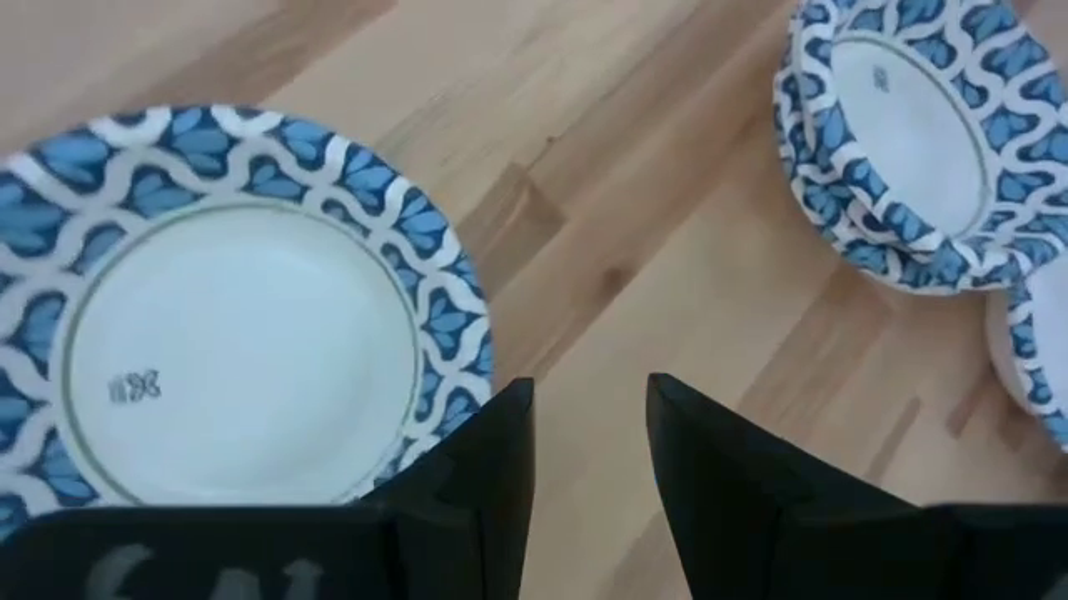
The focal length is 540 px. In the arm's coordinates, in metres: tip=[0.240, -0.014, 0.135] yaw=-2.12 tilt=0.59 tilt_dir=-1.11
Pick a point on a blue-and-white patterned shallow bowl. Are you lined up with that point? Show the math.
Blue-and-white patterned shallow bowl: at (965, 39)
Where the gripper would land: (476, 391)
Offset right in the image ≈ 0.279 m
Offset up in the image ≈ 0.199 m
Image right, in the arm's axes = (cos(yaw), sin(yaw)) = (cos(-2.12), sin(-2.12)) = (-0.522, -0.853)
Image up, in the arm's axes = (-sin(yaw), cos(yaw)) = (0.853, -0.522)
Move = offset right × image right + offset up × image up = 0.279 × (-0.522, -0.853) + 0.199 × (0.853, -0.522) = (0.024, -0.342) m
Goal = tip + move = (0.240, -0.014) + (0.024, -0.342) = (0.264, -0.356) m
Distance to move = √(0.024² + (-0.342)²) = 0.343 m
Lined up (within 0.02 m)? 0.343 ≥ 0.02, so no
